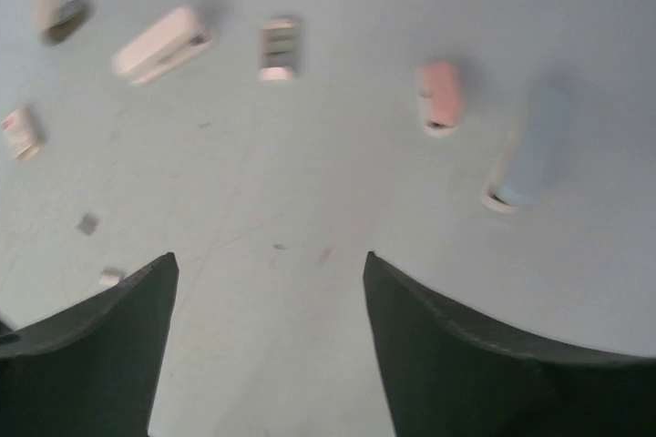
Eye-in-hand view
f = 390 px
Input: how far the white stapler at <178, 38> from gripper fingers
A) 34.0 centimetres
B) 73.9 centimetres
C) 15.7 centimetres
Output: A)
